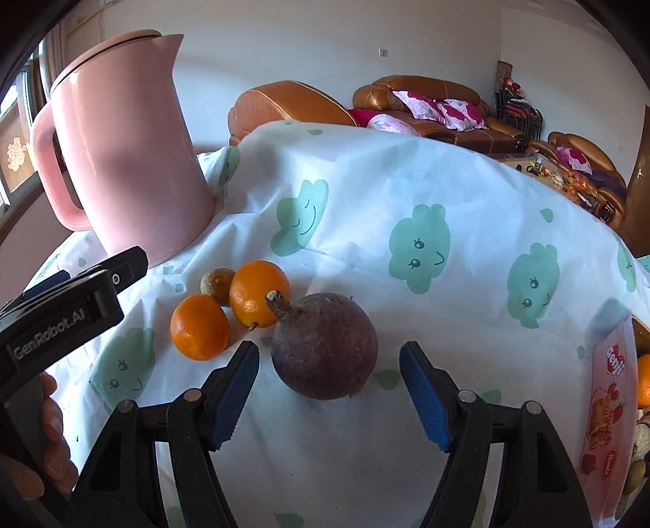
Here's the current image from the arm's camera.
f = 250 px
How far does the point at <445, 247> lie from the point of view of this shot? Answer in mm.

163 millimetres

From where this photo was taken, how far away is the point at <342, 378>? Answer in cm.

9 centimetres

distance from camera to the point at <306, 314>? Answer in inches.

4 inches

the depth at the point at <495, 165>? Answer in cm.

15 centimetres

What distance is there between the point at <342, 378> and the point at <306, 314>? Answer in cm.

3 centimetres

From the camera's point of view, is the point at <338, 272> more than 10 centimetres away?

yes

